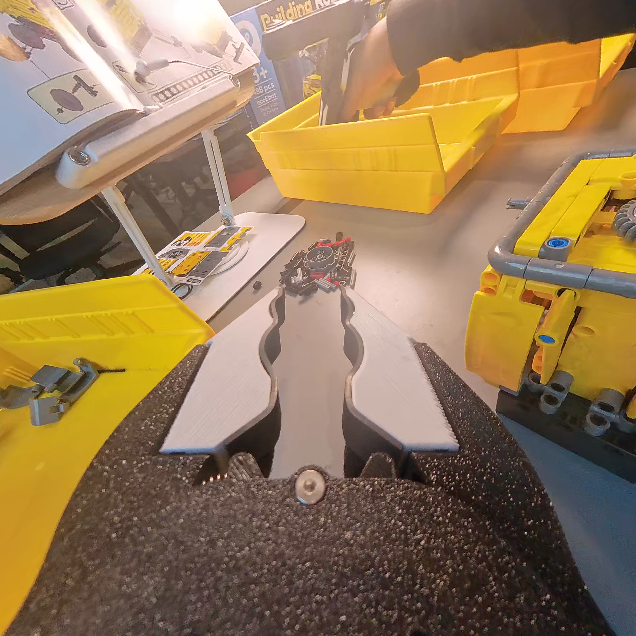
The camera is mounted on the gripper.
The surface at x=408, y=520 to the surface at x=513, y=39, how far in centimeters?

39.3 centimeters

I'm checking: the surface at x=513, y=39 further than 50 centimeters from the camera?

no

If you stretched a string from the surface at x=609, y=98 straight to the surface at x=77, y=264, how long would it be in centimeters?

219.6 centimeters

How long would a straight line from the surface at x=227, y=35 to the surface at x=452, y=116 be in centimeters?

30.9 centimeters

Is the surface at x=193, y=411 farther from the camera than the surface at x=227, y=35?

no

